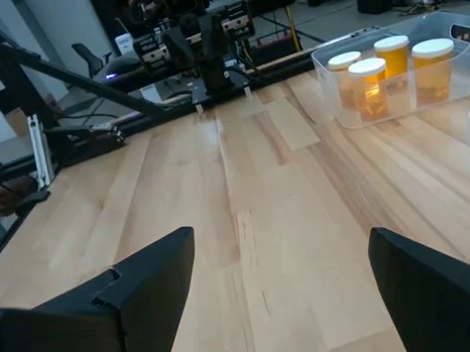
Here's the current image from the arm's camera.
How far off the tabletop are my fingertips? The drop is 0.138 meters.
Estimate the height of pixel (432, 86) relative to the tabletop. Its height is 0.028 meters.
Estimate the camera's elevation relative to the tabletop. The camera is at 0.215 meters.
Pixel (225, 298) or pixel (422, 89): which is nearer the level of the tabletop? Pixel (225, 298) is lower.
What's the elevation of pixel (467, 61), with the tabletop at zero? Its height is 0.045 meters.
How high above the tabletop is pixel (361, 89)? Its height is 0.049 meters.
